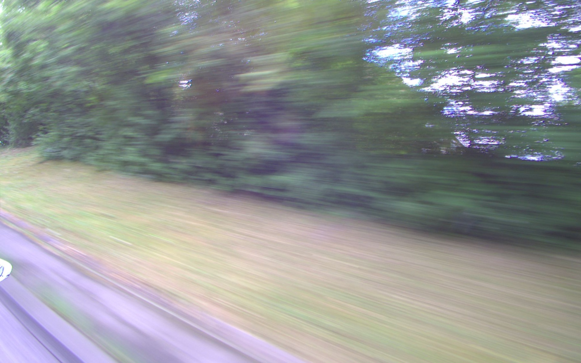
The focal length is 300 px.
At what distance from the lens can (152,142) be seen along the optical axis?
782 cm

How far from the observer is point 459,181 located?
391cm

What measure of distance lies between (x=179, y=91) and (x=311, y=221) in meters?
3.41

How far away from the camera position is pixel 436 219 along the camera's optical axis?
13.9ft

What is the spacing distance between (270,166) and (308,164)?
1.02 metres

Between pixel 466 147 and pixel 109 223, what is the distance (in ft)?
20.4

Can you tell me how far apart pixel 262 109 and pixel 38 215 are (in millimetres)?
5106

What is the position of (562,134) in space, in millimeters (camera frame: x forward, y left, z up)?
(3505, -3176, 621)

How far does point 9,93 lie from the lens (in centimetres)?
992

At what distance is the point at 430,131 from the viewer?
3580mm

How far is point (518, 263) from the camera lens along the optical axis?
3436 mm

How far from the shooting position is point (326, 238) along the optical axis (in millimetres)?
4341

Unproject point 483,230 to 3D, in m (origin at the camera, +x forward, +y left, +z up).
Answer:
(3.92, -2.52, -0.52)

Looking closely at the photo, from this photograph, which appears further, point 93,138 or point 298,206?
point 93,138

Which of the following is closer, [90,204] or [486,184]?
[486,184]

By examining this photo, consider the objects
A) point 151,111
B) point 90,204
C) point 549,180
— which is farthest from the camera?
point 151,111

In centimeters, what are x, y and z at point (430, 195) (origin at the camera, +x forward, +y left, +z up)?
(441, -204, -9)

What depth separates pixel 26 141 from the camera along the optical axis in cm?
2112

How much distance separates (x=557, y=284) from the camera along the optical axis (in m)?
3.07

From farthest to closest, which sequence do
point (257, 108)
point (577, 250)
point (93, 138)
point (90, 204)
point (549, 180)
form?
point (93, 138)
point (90, 204)
point (257, 108)
point (549, 180)
point (577, 250)

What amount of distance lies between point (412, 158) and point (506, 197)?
1.29 m

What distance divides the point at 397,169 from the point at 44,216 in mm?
6947

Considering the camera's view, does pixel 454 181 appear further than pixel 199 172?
No
